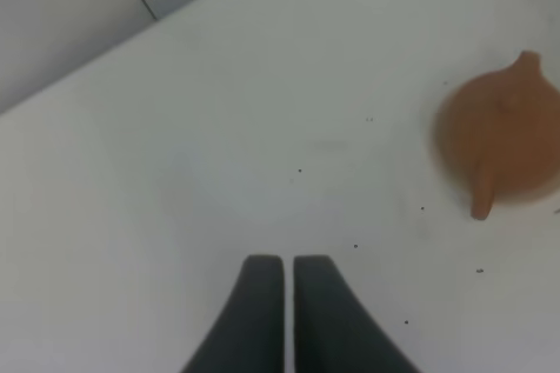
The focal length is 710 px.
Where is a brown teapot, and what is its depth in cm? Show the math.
Location: (508, 132)
Endpoints: (474, 77), (543, 195)
Apparent span = √((543 − 474)² + (195 − 77)²) = 137 px
Actual span ≈ 9.8 cm
Depth = focal length × actual span / apparent span = 710 × 9.8 / 137 = 50.8 cm
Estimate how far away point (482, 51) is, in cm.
58.2
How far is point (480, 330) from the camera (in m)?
0.496
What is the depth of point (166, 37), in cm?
65.5
